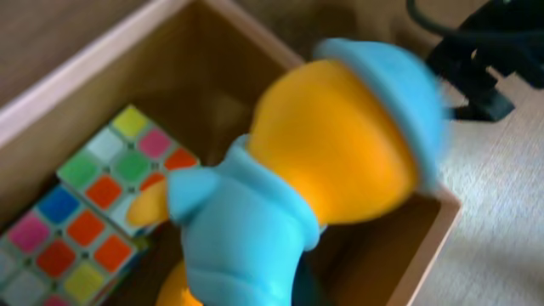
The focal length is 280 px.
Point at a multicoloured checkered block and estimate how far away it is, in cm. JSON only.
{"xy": [127, 158], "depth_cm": 16.0}
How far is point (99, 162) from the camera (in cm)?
15.7
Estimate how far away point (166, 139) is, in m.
0.17
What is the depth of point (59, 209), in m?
0.15
